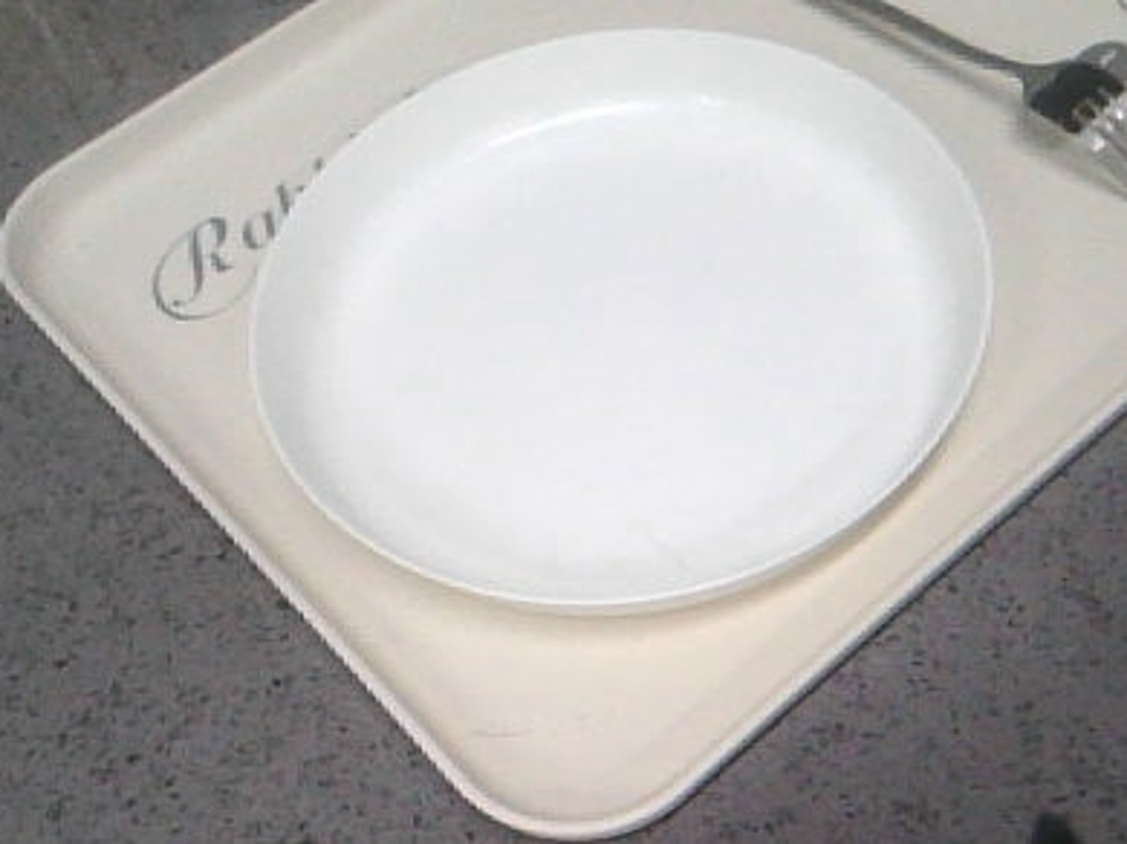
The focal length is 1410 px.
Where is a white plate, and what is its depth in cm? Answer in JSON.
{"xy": [625, 310], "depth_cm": 37.1}
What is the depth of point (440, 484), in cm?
34.9
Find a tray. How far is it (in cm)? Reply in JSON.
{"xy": [573, 724], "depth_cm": 31.6}
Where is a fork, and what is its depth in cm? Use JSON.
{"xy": [1073, 93], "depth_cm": 37.6}
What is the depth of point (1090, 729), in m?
0.305
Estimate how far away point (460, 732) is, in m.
0.317
